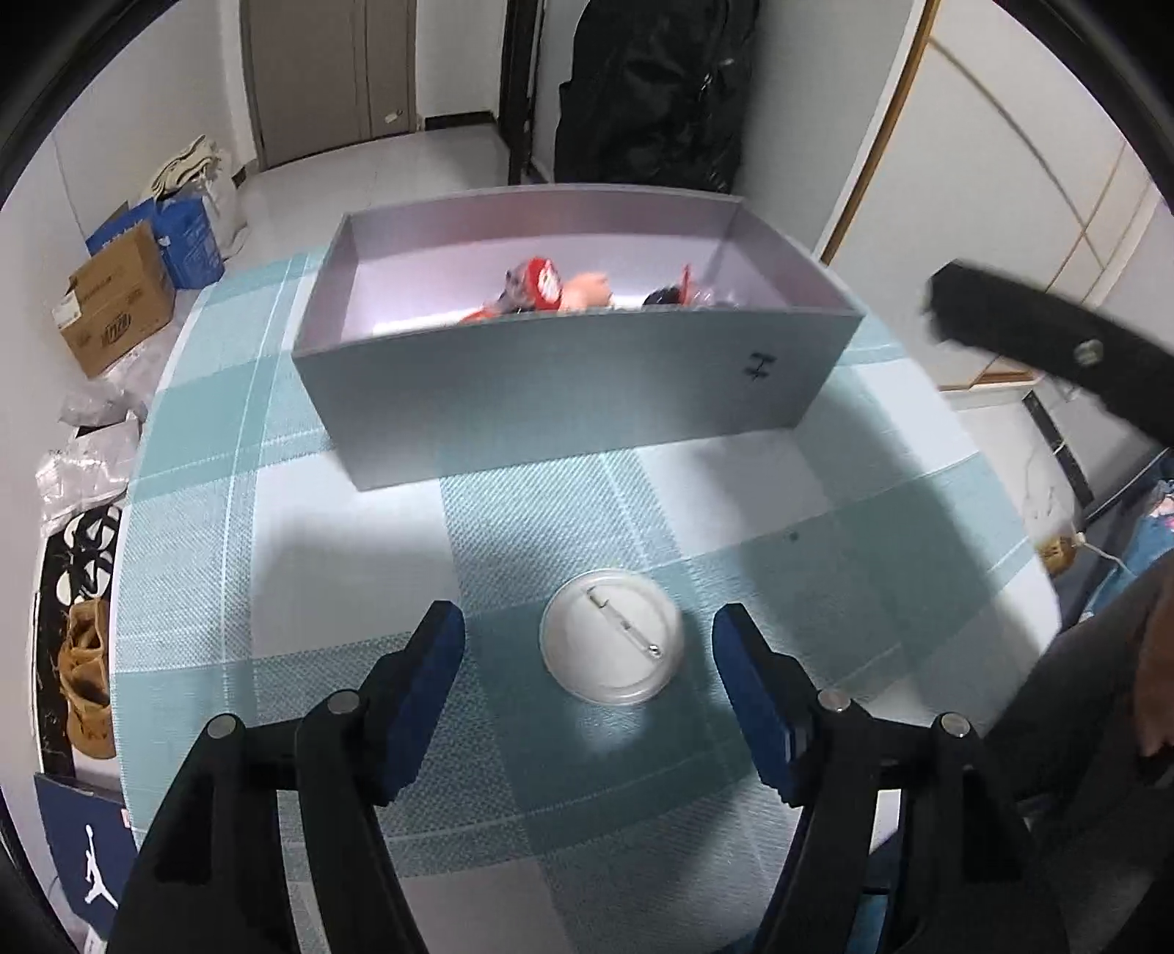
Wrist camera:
(1) Do you know how wide the round white pin badge at (x=614, y=638) is, in centimetres? Reply in plain English.
Solution: The round white pin badge at (x=614, y=638) is approximately 4.4 centimetres in width.
(2) What's the distance to the round white pin badge at (x=614, y=638) from the camera position, in centimetres? Reply in plain English.
Solution: The camera is separated from the round white pin badge at (x=614, y=638) by 12.8 centimetres.
